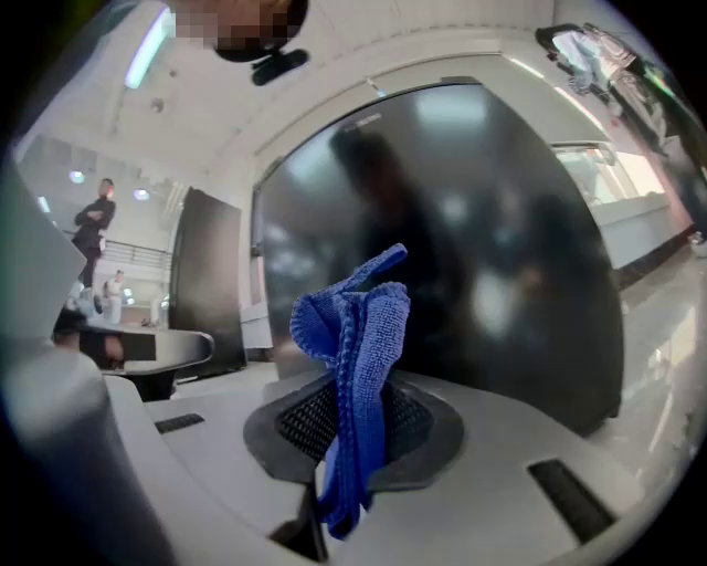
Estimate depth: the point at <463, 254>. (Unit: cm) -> 11.4 cm
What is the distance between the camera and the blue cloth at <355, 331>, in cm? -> 8.1 cm
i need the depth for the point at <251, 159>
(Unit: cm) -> 171.2 cm
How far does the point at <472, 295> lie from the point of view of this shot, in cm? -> 10.9 cm
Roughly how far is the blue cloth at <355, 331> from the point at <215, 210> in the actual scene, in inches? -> 49.6 in
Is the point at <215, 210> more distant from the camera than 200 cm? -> no
